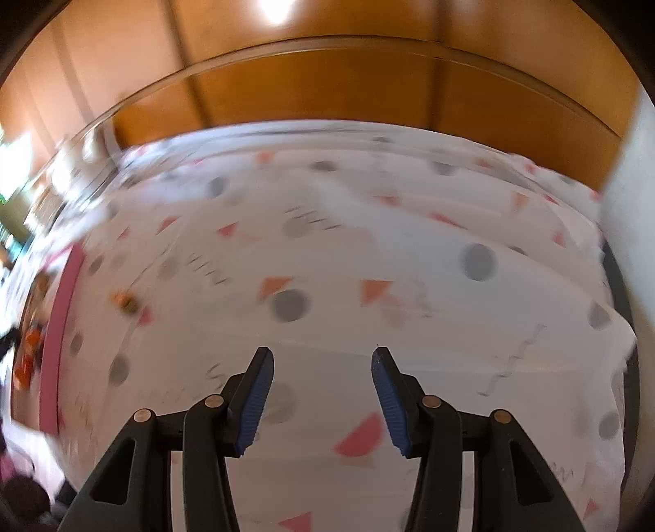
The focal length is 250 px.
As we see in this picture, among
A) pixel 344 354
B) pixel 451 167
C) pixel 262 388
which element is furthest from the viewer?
pixel 451 167

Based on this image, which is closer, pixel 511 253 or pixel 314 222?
pixel 511 253

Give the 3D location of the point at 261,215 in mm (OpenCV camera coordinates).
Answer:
(-65, -76, 260)

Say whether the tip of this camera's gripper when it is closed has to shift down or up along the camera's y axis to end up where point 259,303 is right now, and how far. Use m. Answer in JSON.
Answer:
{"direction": "up", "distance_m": 0.022}

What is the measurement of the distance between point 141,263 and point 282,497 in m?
0.281

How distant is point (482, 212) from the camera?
22.5cm

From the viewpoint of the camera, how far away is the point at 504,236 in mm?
213

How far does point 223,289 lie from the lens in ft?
0.708

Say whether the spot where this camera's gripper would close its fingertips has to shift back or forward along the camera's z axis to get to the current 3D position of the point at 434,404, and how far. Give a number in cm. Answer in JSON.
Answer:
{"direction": "back", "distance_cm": 5.8}

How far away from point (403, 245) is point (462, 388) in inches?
5.09

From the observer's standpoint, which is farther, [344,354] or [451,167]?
[451,167]

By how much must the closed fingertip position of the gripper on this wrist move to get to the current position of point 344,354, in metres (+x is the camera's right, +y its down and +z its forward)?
(0.015, 0.013, 0.048)

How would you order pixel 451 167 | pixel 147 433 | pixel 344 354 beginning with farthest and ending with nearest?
pixel 451 167 → pixel 344 354 → pixel 147 433

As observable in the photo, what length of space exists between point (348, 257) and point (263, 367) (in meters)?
0.144

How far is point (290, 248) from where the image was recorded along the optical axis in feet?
0.764

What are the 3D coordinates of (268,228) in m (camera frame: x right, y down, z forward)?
(-0.054, -0.058, 0.249)

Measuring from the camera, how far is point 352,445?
143 millimetres

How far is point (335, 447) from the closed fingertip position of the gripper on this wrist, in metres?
0.073

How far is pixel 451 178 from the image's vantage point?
22.6 centimetres

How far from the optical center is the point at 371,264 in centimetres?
21.4

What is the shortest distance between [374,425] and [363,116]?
1.243 ft

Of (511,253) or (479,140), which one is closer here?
(511,253)

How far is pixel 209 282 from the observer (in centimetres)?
22.1

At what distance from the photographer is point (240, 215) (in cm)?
26.4

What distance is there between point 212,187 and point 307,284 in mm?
198

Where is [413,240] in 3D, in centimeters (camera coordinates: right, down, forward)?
(7.9, -3.9, 20.5)

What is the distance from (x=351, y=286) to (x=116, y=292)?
267mm
